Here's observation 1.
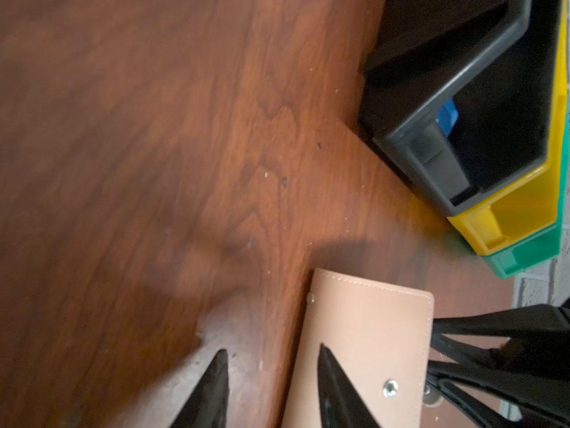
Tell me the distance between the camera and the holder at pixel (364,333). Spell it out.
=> Thirteen centimetres
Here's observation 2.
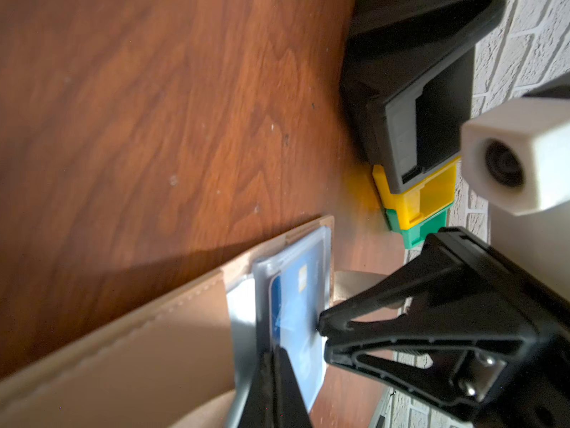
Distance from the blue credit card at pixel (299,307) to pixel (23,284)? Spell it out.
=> Ten centimetres
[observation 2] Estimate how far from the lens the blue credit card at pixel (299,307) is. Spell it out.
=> Twelve centimetres
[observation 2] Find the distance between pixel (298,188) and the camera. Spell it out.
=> Thirteen centimetres
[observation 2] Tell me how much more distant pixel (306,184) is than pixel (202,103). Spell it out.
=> Six centimetres
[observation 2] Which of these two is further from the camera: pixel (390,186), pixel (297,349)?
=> Pixel (390,186)
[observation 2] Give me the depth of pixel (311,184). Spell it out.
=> Fourteen centimetres
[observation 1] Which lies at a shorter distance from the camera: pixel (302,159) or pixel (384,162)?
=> Pixel (302,159)
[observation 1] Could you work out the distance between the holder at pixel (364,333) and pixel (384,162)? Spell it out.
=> Twelve centimetres
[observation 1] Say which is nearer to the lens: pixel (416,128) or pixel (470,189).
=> Pixel (416,128)
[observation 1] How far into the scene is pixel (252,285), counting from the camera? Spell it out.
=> Twelve centimetres
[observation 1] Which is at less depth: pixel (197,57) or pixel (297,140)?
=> Pixel (197,57)
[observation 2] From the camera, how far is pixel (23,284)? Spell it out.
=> Four centimetres
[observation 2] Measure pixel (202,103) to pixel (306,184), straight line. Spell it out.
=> Seven centimetres
